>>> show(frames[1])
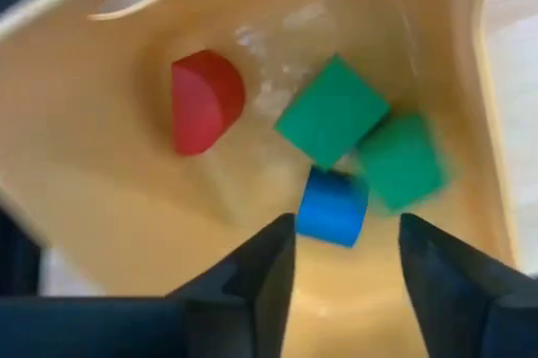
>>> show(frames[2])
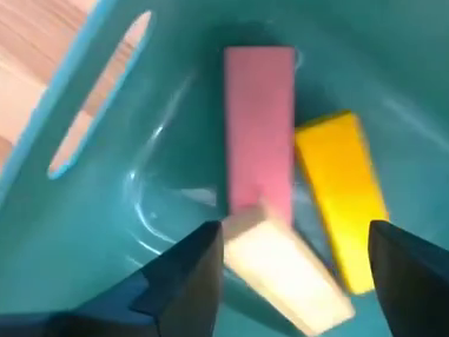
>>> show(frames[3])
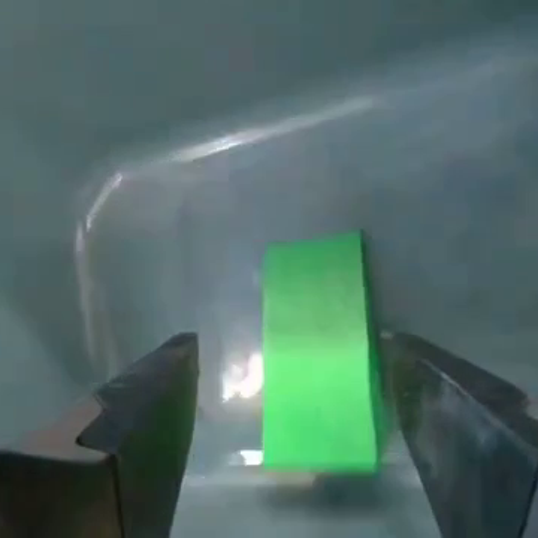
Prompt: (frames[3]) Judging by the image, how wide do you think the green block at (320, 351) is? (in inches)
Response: Around 1.2 inches across.

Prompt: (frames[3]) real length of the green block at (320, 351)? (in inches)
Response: About 2.4 inches, I think.

